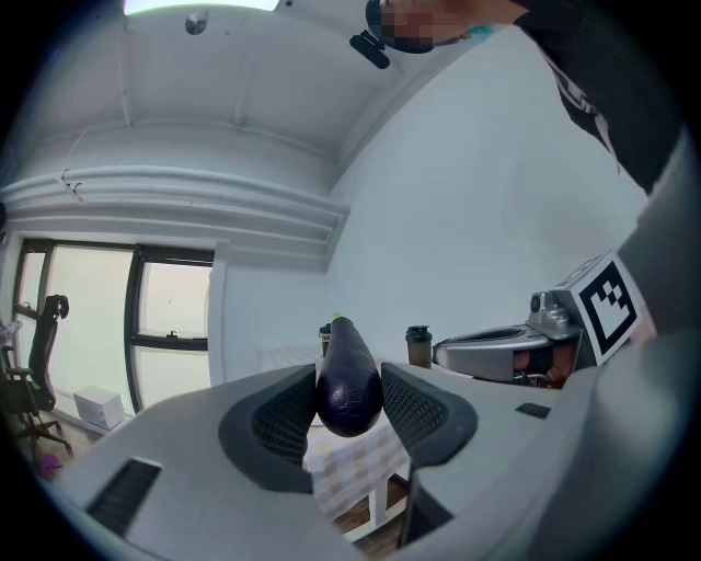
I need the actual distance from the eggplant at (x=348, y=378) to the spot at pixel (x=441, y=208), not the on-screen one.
about 78.9 centimeters
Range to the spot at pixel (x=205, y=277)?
about 126.3 centimeters
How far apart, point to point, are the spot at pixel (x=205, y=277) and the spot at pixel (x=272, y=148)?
about 153.2 centimeters
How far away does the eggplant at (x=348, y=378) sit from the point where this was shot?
about 9.6 centimeters
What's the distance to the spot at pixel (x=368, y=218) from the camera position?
about 110.9 centimeters
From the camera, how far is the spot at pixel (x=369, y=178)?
about 111.7 centimeters
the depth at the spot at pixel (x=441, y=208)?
about 65.3 centimeters
